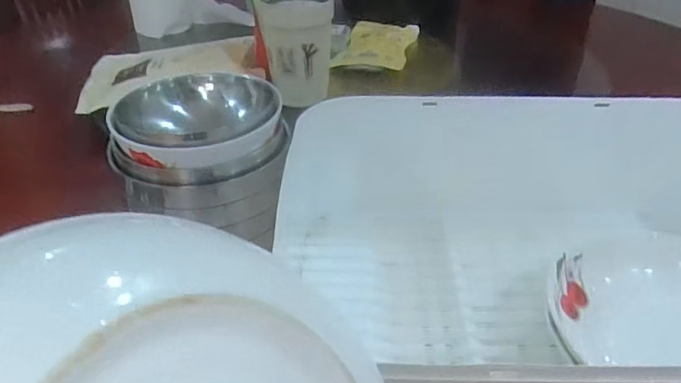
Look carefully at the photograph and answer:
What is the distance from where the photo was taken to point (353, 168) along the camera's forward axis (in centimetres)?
56.7

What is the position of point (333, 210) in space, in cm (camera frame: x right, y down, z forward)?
(-0.7, 1.9, 55.3)

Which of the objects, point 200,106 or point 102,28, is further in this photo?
point 102,28

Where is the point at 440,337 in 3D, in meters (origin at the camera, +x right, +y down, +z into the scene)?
(0.077, 0.114, 0.433)

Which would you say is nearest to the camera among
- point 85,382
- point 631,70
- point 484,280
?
point 85,382

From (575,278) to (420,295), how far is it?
0.12 m

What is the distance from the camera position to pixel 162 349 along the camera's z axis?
0.497 feet

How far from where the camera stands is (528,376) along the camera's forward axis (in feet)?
0.84

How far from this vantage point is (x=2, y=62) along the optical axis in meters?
1.24

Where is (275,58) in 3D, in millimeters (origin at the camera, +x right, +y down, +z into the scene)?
(-79, -163, 681)

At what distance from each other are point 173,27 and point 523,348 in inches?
30.58

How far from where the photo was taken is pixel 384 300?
0.46m

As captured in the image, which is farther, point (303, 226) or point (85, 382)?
point (303, 226)

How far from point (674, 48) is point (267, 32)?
80.2 cm

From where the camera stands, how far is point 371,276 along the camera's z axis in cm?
48.5

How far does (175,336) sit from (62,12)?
140.6 centimetres

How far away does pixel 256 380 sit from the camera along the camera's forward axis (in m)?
0.17

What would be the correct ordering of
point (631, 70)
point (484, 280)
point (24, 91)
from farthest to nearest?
point (24, 91), point (631, 70), point (484, 280)

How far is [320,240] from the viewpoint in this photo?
1.702 feet

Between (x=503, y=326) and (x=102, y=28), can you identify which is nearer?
(x=503, y=326)

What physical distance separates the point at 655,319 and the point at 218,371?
1.190 feet

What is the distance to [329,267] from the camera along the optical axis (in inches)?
19.35

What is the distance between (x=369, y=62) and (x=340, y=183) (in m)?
0.32
